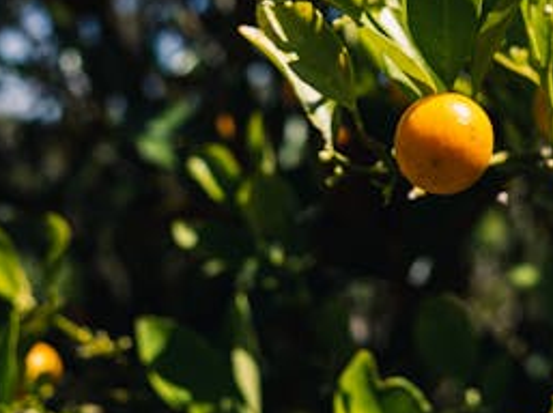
- Across, is the ripe orange at (444, 143) bigger than 2 in? Reply YES or NO.
- NO
- Report the depth value at the ripe orange at (444, 143). Answer in a sentence.
- The depth is 16.7 in.
